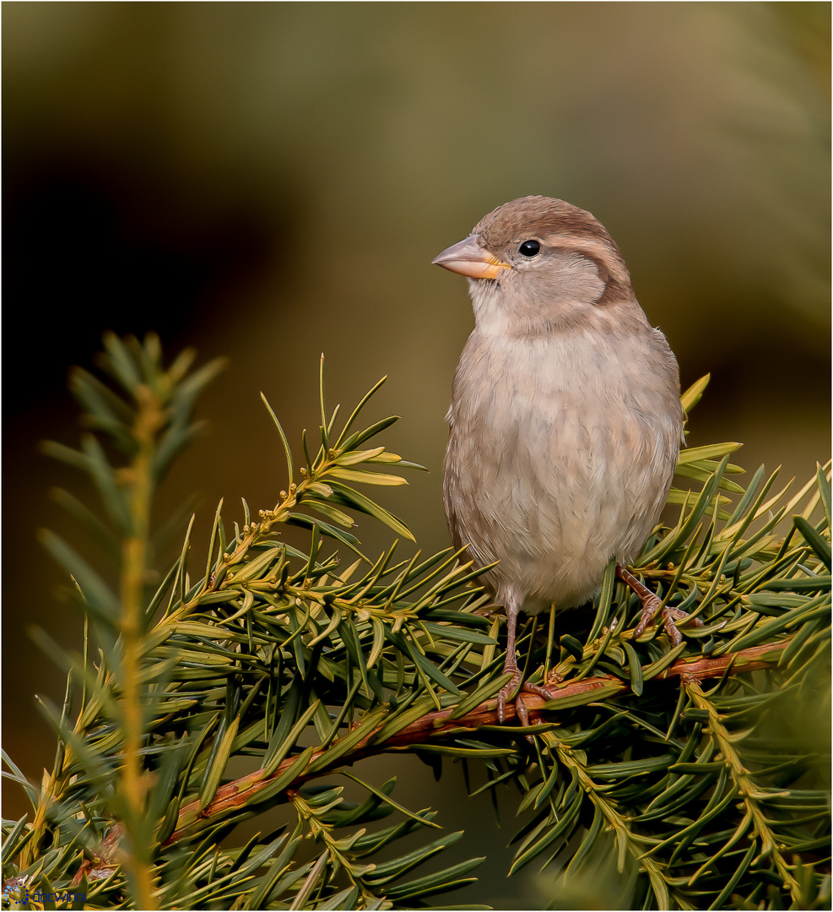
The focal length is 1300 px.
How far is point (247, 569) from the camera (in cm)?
21.8
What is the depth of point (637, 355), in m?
0.31
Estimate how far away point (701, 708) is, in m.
0.22
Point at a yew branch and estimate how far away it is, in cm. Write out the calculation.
Position in the image: (466, 722)
Endpoints: (183, 809), (785, 640)
Size in the image = √((785 − 183)² + (809 − 640)²) = 625 px
Actual size ≈ 10.7 cm
Distance from the camera = focal length × actual size / size in the image = 1300 × 10.7 / 625 = 22.3 cm
